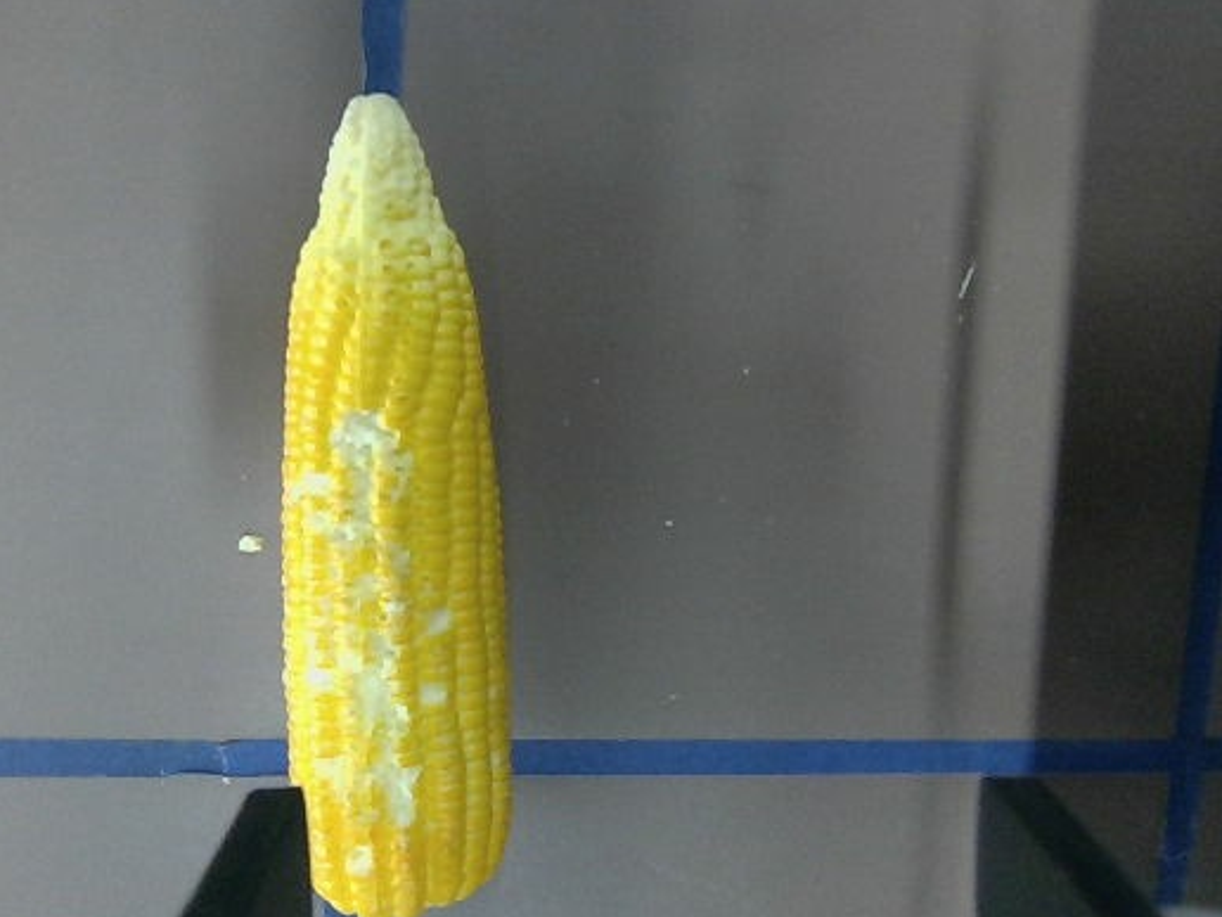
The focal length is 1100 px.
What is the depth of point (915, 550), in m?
0.303
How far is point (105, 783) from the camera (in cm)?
28.0
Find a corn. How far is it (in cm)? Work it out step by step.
Location: (396, 681)
Endpoints: (282, 510), (498, 507)
Span in the image = √((498 - 282)² + (510 - 507)²) = 216 px
Actual span ≈ 4.7 cm
Distance = focal length × actual span / span in the image = 1100 × 4.7 / 216 = 23.9 cm
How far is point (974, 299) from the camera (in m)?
0.296
